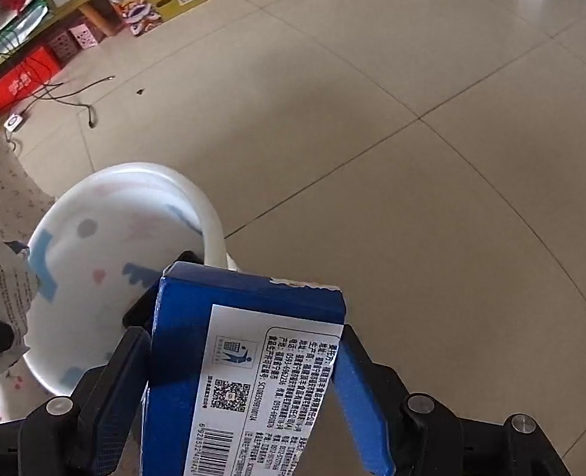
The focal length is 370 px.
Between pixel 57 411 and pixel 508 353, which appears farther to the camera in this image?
pixel 508 353

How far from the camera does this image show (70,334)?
0.281 meters

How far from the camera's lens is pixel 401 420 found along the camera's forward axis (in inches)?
2.94

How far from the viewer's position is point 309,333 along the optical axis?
108 mm

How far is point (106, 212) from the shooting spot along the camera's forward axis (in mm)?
303

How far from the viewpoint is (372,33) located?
0.779 metres

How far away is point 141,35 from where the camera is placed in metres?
0.949

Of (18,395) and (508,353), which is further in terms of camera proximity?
(508,353)

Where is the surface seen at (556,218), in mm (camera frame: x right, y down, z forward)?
(457, -33, 518)

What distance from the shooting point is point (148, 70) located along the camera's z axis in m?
0.847

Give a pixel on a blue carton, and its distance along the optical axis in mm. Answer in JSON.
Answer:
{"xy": [238, 387], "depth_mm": 107}

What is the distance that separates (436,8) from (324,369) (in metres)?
1.037

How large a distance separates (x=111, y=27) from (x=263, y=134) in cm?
78.6

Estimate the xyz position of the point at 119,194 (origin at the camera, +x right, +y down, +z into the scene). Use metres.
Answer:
(-0.148, -0.038, 0.292)

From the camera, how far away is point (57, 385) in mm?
201

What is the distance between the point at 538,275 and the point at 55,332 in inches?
24.68

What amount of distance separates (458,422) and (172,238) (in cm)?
33.6

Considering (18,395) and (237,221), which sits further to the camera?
(237,221)
